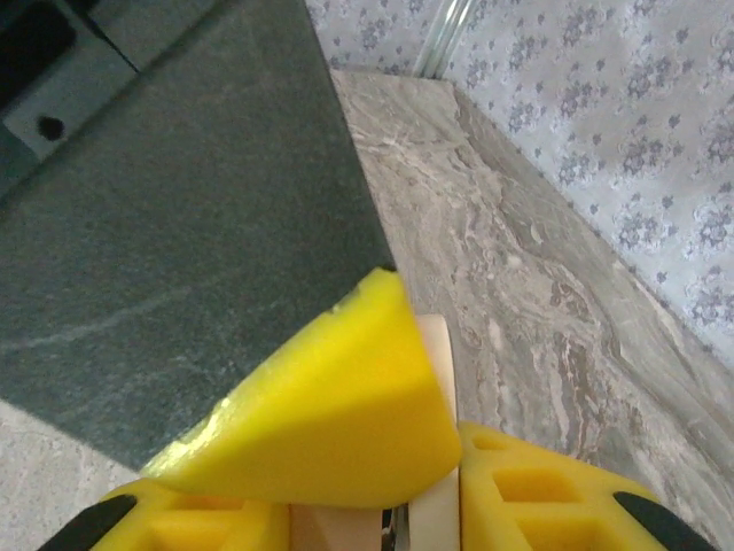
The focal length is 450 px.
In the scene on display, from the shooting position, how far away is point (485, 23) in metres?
0.675

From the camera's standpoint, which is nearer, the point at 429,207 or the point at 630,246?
the point at 429,207

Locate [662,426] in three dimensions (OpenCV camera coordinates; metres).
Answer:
(0.254, 0.130, 0.383)

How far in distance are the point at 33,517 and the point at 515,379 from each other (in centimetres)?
31.8

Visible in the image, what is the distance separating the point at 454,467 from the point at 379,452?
0.050 ft

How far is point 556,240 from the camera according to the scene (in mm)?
522

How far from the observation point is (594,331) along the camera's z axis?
437 mm

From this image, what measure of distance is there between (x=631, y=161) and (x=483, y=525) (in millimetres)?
582

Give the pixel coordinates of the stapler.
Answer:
[438,367]

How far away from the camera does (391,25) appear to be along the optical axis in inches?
26.83

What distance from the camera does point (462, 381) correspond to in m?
0.343

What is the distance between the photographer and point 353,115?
55.4 cm

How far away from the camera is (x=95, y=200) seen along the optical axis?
0.047 metres

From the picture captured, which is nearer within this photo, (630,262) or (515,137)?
(630,262)

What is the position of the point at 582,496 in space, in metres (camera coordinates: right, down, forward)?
(0.030, 0.031, 0.062)

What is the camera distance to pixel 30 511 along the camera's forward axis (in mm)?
209

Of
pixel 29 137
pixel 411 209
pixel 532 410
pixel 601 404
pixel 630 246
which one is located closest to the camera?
pixel 29 137

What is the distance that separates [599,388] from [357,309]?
1.320 ft
